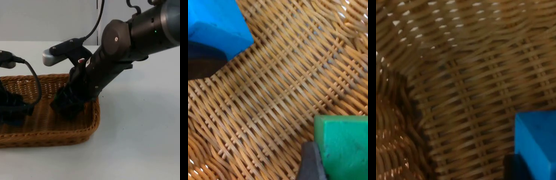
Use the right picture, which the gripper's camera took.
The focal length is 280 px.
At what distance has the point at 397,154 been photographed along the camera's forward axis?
0.144 m

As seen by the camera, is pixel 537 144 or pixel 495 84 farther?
pixel 495 84

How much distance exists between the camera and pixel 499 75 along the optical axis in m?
0.166

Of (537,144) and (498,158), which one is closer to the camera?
(537,144)

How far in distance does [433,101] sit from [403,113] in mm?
19

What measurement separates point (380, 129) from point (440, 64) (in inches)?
2.09

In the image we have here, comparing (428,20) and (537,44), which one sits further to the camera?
(537,44)

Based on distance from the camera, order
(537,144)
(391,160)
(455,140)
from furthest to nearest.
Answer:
(455,140), (391,160), (537,144)

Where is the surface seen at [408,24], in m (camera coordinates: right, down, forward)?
(-0.029, -0.033, 0.143)

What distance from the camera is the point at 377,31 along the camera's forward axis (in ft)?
0.451

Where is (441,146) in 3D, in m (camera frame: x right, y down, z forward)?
(-0.014, 0.033, 0.160)

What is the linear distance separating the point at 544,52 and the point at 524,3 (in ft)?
0.106

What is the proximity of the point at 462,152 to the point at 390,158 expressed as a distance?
41 millimetres

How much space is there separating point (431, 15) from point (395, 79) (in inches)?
1.72

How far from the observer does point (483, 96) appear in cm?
16.4

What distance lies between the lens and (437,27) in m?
0.150

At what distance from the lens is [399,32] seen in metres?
0.145

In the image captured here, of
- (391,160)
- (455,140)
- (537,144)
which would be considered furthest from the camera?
(455,140)

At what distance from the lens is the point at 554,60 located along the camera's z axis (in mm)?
166

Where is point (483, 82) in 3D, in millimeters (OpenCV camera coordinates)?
(11, -5, 166)

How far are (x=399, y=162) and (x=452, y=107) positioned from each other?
43mm

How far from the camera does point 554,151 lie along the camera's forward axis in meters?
0.091

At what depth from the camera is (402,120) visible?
159 mm
